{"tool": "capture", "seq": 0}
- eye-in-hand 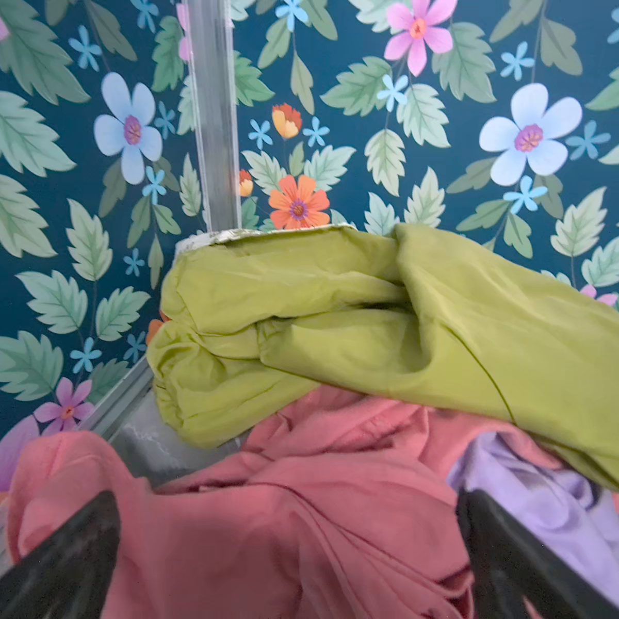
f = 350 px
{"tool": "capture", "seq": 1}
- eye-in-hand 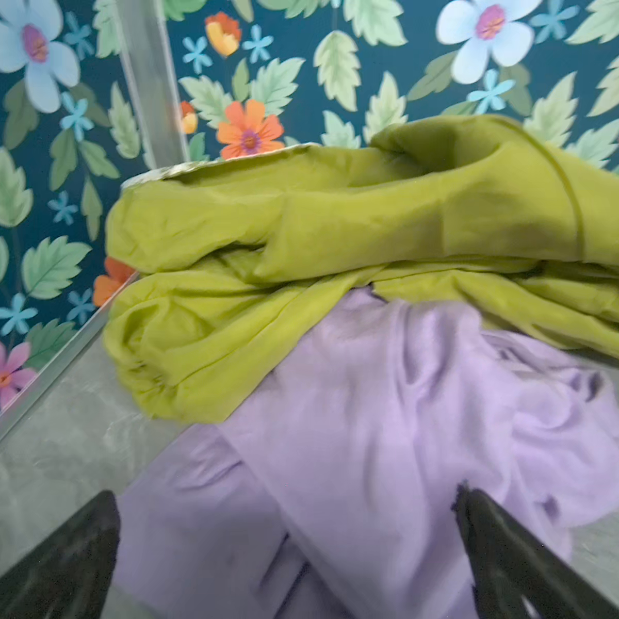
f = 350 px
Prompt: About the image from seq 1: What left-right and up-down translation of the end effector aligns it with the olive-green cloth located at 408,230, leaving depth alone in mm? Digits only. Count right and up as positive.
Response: [55, 48]

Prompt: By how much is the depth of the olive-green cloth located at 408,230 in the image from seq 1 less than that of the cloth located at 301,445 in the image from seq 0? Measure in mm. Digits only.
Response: 37

